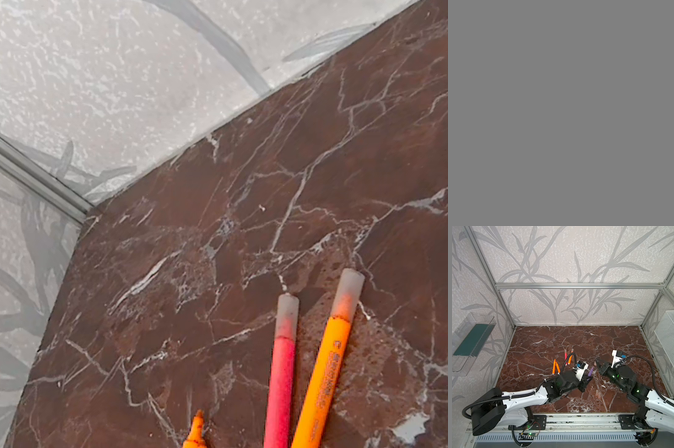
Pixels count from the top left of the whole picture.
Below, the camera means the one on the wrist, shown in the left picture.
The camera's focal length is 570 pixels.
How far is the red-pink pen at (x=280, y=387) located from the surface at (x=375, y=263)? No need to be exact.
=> 0.11 m
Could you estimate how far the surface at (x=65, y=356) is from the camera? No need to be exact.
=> 0.69 m
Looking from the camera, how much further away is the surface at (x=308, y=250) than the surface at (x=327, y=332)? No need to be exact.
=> 0.08 m
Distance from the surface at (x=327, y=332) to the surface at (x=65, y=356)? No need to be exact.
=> 0.40 m
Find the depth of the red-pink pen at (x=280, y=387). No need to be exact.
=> 0.40 m
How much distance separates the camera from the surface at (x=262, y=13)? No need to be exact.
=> 0.63 m
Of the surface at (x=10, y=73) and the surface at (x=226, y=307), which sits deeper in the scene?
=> the surface at (x=10, y=73)
